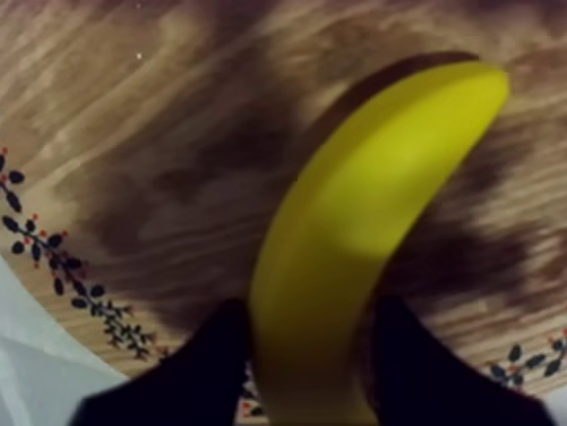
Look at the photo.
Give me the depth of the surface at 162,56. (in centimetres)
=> 11.9 centimetres
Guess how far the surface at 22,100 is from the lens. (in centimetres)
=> 12.7 centimetres
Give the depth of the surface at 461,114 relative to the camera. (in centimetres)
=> 9.1 centimetres
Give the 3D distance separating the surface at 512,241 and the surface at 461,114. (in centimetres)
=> 5.7 centimetres
